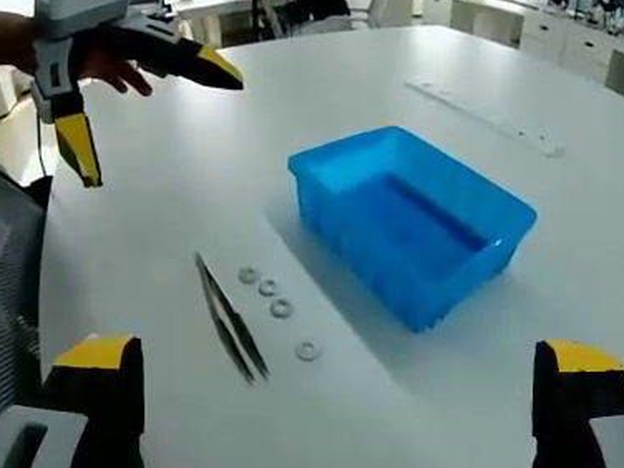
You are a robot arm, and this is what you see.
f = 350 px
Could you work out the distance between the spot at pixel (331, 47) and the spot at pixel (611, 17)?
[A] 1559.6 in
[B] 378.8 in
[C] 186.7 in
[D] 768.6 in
C
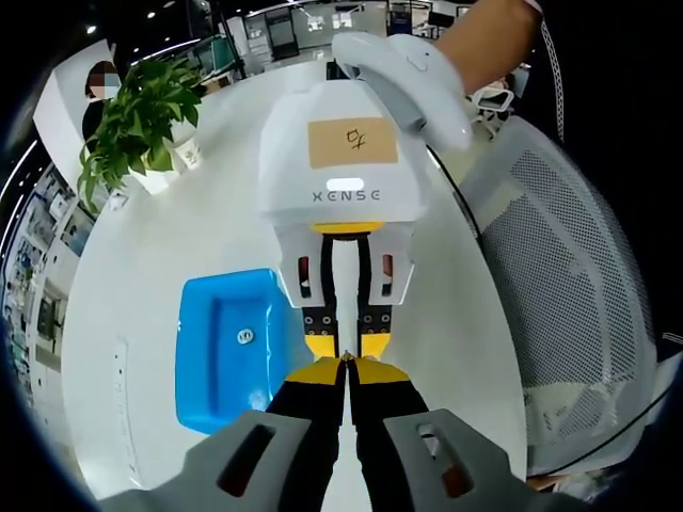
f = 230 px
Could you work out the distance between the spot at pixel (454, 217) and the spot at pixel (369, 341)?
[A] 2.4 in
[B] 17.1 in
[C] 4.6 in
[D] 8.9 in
D
